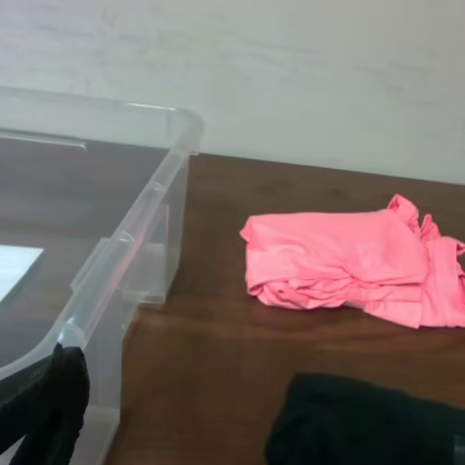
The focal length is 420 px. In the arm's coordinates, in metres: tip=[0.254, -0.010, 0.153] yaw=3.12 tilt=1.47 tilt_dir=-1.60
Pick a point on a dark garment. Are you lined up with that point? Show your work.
Dark garment: at (362, 426)
Going straight down, the gripper lands: below the picture
Error right in the picture ≈ 0.052 m
Error up in the picture ≈ 0.089 m
Picture right, in the arm's axes = (cos(yaw), sin(yaw)) = (cos(3.12), sin(3.12)) = (-1.000, 0.022)
Picture up, in the arm's axes = (-sin(yaw), cos(yaw)) = (-0.022, -1.000)
Move = error right * picture right + error up * picture up = 0.052 * (-1.000, 0.022) + 0.089 * (-0.022, -1.000) = (-0.054, -0.088) m
New position = tip + move = (0.254, -0.010) + (-0.054, -0.088) = (0.200, -0.098) m
Distance to move = sqrt((-0.054)^2 + (-0.088)^2) = 0.103 m
Lined up (within 0.02 m)? 0.103 >= 0.02, so no
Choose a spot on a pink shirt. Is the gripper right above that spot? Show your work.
Pink shirt: at (349, 264)
Going straight down, the gripper lands: below the picture
Error right in the picture ≈ 0.057 m
Error up in the picture ≈ 0.229 m
Picture right, in the arm's axes = (cos(yaw), sin(yaw)) = (cos(3.12), sin(3.12)) = (-1.000, 0.022)
Picture up, in the arm's axes = (-sin(yaw), cos(yaw)) = (-0.022, -1.000)
Move = error right * picture right + error up * picture up = 0.057 * (-1.000, 0.022) + 0.229 * (-0.022, -1.000) = (-0.062, -0.228) m
New position = tip + move = (0.254, -0.010) + (-0.062, -0.228) = (0.192, -0.238) m
Distance to move = sqrt((-0.062)^2 + (-0.228)^2) = 0.236 m
Lined up (within 0.02 m)? 0.236 >= 0.02, so no
